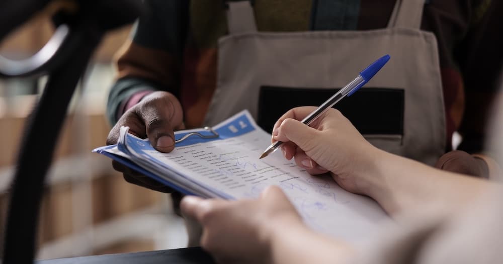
further back: the black patch on apron or the printed form at pixel column 253, row 175: The black patch on apron.
point column 156, row 10 depth (from camera): 0.778 meters.
the black patch on apron at pixel column 352, row 107–the printed form at pixel column 253, row 175 distance: 0.211 meters.
the blue ballpoint pen at pixel column 338, row 97 z distance from camera: 0.578 meters.
